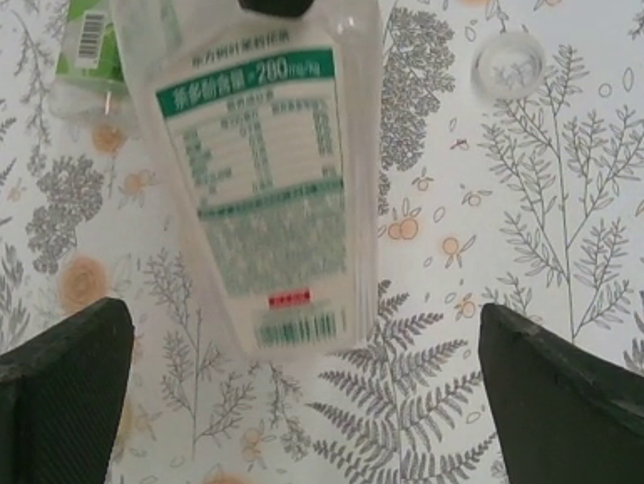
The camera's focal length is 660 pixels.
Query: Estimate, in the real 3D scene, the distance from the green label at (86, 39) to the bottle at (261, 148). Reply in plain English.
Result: The direct distance between the green label at (86, 39) and the bottle at (261, 148) works out to 271 millimeters.
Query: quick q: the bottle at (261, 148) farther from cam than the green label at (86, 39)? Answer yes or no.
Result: No
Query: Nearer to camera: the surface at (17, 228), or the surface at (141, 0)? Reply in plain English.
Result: For the surface at (17, 228) versus the surface at (141, 0), closer to the camera is the surface at (141, 0).
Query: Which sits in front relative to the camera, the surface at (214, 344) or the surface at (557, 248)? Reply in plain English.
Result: In the depth comparison of the surface at (214, 344) and the surface at (557, 248), the closer one is the surface at (557, 248).
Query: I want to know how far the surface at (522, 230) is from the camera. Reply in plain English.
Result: From the look of it, the surface at (522, 230) is 334 millimeters from the camera.
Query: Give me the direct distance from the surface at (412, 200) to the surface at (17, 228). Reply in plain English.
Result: The distance of the surface at (412, 200) from the surface at (17, 228) is about 284 millimeters.
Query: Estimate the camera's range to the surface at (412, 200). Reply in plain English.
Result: Seen from the camera, the surface at (412, 200) lies at a depth of 355 millimeters.
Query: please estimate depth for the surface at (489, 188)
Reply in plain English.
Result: The camera is separated from the surface at (489, 188) by 341 millimeters.
